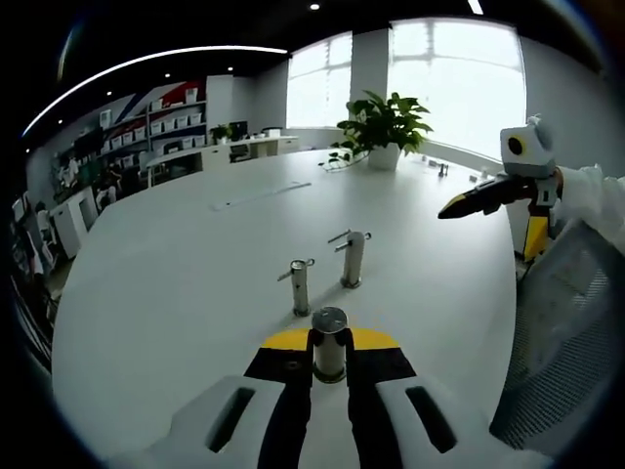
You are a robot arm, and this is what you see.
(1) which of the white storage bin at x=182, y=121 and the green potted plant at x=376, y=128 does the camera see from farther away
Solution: white storage bin
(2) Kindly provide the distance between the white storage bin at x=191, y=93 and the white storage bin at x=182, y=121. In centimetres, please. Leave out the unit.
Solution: 76.9
